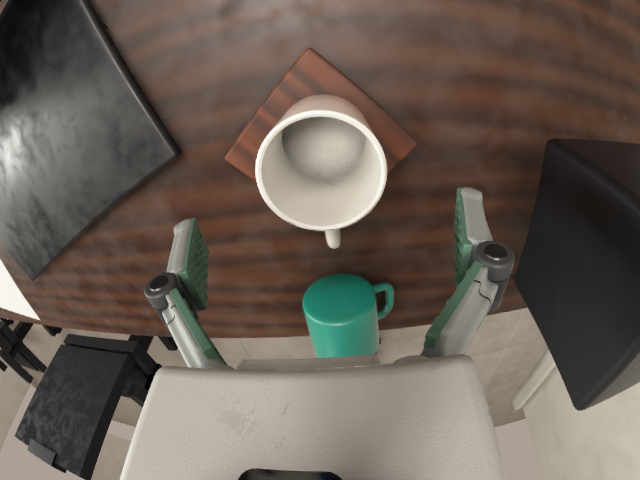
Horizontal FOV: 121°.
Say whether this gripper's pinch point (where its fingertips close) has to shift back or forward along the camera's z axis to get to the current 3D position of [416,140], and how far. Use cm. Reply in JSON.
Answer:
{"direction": "forward", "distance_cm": 11.6}

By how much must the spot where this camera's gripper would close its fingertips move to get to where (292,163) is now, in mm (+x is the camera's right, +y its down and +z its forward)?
(-29, -63, 128)

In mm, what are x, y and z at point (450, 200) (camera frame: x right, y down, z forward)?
(146, -44, 317)

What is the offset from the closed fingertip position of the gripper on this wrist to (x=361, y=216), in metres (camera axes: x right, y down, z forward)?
(0.028, -0.007, 0.061)

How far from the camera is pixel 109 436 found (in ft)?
14.435

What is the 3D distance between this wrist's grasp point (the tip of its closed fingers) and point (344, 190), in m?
0.111

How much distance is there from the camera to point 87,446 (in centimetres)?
66.8

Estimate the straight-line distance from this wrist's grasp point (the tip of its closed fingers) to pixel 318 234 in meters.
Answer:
0.192

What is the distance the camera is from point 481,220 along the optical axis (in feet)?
0.385

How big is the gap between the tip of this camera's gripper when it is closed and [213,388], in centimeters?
11.1

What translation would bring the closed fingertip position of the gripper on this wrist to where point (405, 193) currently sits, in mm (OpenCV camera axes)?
(89, -40, 157)

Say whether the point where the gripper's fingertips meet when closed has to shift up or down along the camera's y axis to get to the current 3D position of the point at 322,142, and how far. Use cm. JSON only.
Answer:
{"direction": "up", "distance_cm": 8.0}

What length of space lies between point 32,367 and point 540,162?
293.5 centimetres

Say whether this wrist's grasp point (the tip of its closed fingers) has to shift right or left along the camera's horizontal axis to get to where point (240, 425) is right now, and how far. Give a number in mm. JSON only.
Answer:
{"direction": "left", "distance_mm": 18}

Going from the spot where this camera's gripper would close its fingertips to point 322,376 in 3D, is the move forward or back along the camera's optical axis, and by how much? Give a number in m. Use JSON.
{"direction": "back", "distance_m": 0.099}

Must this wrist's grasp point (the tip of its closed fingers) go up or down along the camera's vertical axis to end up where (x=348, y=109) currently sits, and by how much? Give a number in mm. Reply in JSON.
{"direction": "up", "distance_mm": 83}

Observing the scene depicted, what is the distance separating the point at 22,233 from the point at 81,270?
13.9cm

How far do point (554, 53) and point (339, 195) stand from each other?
0.917ft

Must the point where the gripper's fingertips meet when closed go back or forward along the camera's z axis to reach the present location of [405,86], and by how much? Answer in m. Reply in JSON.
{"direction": "forward", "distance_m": 0.092}

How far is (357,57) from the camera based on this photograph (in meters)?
0.237
